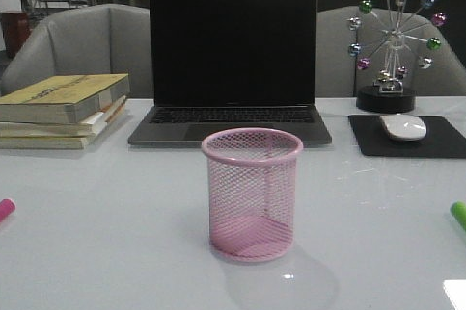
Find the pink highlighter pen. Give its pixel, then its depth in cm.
(8, 206), 49.7 cm
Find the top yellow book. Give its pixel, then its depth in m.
(67, 101), 0.687 m
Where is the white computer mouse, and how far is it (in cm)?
(398, 127), 70.5 cm
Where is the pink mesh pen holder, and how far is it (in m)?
(253, 171), 0.385 m
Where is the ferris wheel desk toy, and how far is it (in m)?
(403, 26), 1.121 m
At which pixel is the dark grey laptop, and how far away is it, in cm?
(223, 59), 86.9 cm
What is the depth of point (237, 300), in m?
0.377
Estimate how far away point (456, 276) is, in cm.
40.4
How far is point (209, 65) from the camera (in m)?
0.872
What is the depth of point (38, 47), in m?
1.171
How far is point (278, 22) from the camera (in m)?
0.854
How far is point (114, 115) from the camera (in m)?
0.818
